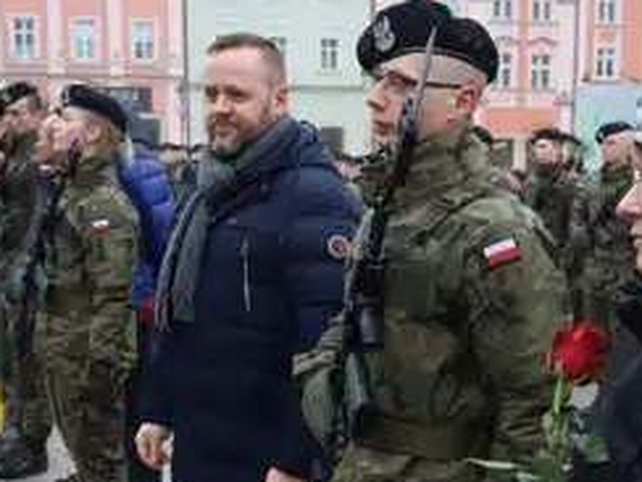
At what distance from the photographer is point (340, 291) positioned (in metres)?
3.48

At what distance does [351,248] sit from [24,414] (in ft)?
15.9

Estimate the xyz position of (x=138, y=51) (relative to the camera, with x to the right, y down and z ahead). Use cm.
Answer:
(-645, -668, 4420)

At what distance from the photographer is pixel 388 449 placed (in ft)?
9.53

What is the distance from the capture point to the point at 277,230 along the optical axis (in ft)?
11.7

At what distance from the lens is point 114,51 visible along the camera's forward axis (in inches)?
1729

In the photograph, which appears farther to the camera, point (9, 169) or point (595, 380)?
point (9, 169)

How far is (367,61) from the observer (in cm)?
327

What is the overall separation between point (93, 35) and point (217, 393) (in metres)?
41.6

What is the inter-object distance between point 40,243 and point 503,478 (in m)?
3.72

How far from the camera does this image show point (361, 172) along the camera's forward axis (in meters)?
3.00

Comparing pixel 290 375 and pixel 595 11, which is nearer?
pixel 290 375

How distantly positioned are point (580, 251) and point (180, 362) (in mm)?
8220

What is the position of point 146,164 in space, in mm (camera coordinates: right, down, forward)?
(-877, -379, 6231)

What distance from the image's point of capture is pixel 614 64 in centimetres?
4923

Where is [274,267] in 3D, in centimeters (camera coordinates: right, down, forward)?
(-13, 8, 357)

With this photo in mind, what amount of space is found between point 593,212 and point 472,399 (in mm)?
8662

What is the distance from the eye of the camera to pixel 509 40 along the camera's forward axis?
47718 mm

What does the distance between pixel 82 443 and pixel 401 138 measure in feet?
9.80

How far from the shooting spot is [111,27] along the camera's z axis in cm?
4379

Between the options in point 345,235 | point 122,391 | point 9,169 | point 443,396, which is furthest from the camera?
point 9,169

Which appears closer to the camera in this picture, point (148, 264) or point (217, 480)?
point (217, 480)

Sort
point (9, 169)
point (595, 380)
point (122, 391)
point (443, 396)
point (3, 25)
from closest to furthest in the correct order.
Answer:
point (595, 380) < point (443, 396) < point (122, 391) < point (9, 169) < point (3, 25)
